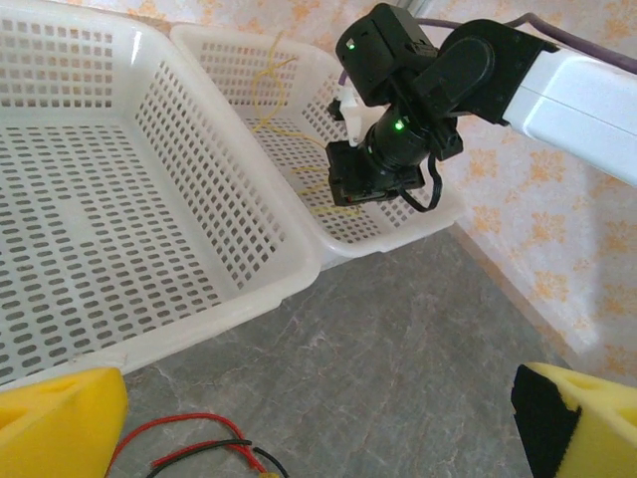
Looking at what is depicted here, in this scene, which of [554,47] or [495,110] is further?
[495,110]

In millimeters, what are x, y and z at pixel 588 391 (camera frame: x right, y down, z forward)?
(52, 29, 73)

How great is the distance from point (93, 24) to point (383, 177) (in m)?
0.323

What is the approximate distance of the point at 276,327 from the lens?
1.249 ft

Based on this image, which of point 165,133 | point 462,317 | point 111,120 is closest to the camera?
point 165,133

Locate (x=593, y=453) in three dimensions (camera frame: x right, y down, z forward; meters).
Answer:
(0.048, 0.037, 0.066)

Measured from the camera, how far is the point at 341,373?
0.382m

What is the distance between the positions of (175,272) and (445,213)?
303mm

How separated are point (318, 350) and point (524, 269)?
43.1 cm

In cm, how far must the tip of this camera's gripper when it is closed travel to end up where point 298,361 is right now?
28.6

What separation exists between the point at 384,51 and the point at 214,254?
23.8 cm

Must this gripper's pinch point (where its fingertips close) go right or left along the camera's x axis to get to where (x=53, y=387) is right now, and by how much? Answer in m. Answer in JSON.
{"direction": "left", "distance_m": 0.055}

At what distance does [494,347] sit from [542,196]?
25.0cm

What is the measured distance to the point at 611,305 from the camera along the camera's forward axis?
1.860ft

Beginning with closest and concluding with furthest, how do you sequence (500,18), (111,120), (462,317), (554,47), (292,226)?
(554,47), (292,226), (111,120), (462,317), (500,18)

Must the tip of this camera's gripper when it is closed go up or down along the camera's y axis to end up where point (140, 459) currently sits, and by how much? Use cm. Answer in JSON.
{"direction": "down", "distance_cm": 11.6}

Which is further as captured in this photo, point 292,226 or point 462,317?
point 462,317

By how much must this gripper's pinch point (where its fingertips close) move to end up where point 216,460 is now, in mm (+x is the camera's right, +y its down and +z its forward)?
(-73, 128, 192)

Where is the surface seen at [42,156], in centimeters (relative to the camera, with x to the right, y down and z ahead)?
(-26.0, -8.0, 37.1)

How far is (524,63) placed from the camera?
0.835 ft

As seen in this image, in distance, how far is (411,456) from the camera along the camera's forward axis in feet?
1.180

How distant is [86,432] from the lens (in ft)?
0.263

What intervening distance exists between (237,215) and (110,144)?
0.580 feet

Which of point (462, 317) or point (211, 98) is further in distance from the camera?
point (462, 317)

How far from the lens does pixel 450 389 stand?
432 mm

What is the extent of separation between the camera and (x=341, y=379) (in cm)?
37.7

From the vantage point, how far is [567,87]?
0.246 meters
